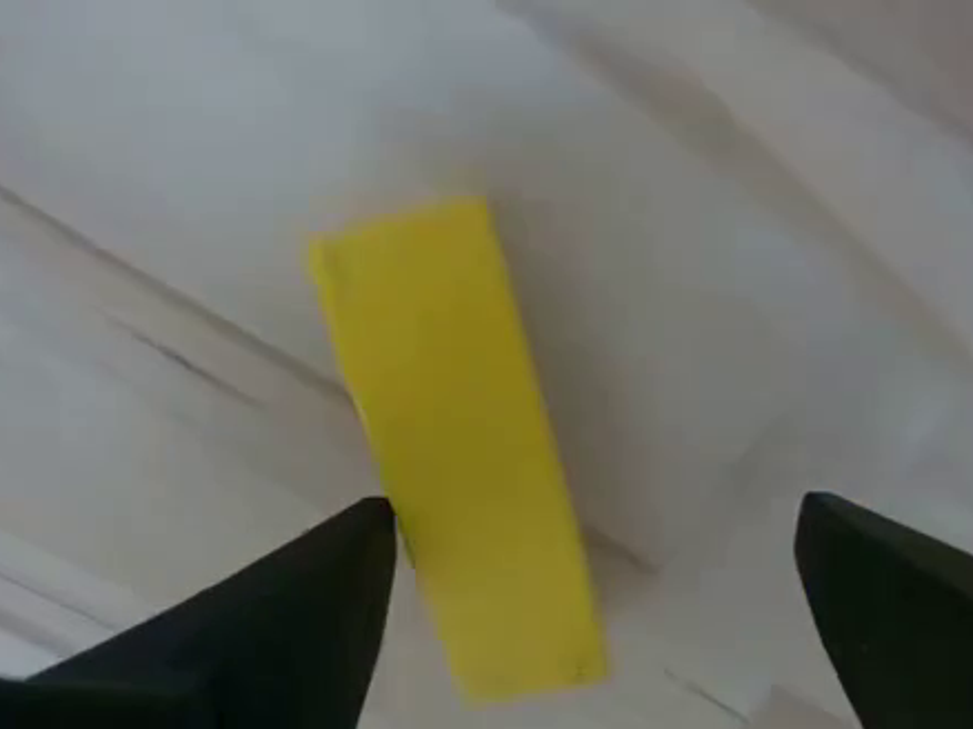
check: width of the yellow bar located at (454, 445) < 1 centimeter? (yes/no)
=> No
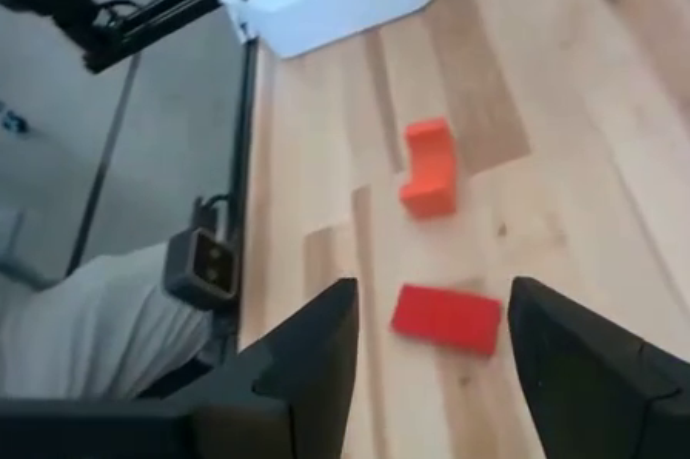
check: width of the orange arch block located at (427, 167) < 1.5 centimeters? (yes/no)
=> No
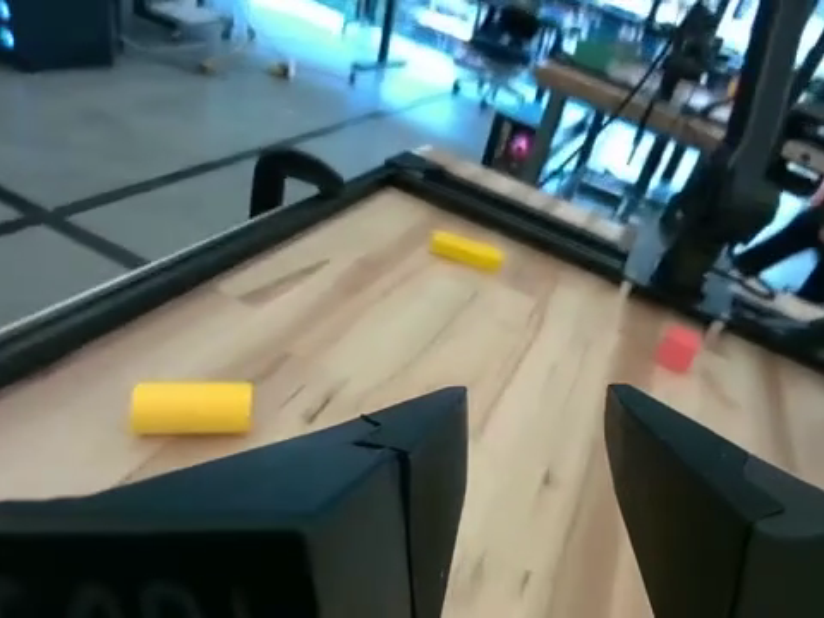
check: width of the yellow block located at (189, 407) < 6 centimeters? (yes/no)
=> Yes
